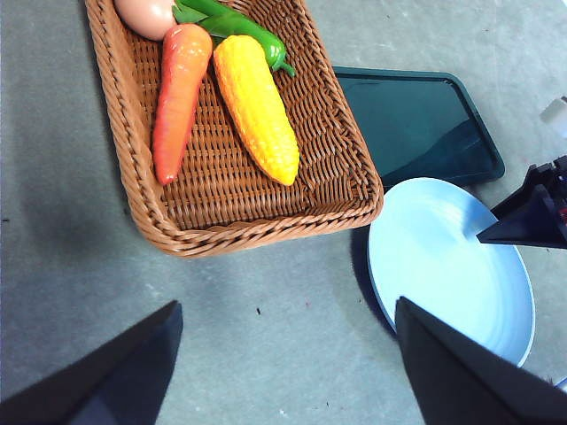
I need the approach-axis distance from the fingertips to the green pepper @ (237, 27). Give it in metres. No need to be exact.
0.30m.
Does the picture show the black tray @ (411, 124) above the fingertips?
Yes.
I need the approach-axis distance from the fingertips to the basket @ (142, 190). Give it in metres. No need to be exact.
0.13m.
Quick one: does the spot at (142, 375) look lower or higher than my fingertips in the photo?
Lower.
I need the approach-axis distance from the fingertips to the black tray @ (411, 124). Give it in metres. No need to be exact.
0.39m.
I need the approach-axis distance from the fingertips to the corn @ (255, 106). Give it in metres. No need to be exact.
0.23m.
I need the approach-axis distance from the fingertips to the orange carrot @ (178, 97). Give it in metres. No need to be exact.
0.22m.
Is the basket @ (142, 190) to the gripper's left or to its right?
Left.
